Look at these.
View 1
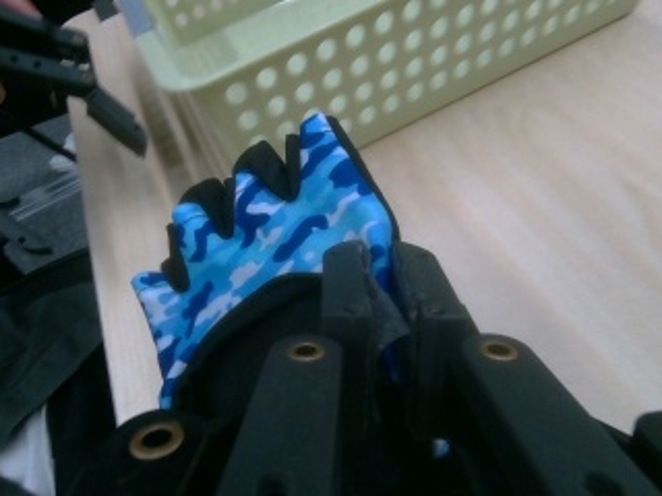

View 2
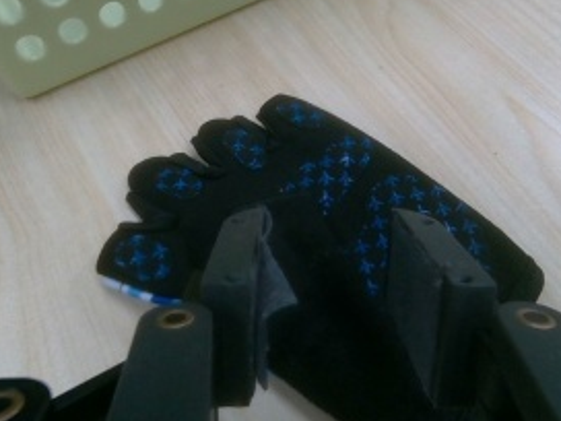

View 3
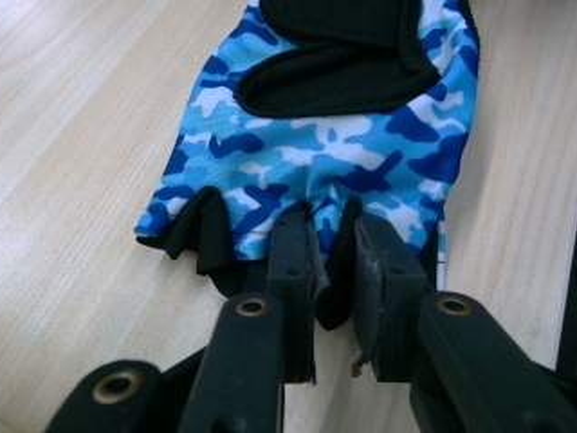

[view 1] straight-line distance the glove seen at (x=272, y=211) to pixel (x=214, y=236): 0.025 m
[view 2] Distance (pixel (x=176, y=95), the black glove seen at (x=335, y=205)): 0.085 m
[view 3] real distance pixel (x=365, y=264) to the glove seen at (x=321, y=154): 0.029 m
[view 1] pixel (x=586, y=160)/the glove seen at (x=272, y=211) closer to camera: the glove seen at (x=272, y=211)
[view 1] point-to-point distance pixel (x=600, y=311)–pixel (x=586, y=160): 0.085 m
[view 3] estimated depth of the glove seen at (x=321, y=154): 0.095 m
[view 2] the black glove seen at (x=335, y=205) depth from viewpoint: 0.126 m
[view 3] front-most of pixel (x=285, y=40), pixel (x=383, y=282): pixel (x=383, y=282)
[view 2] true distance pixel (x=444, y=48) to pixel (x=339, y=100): 0.055 m
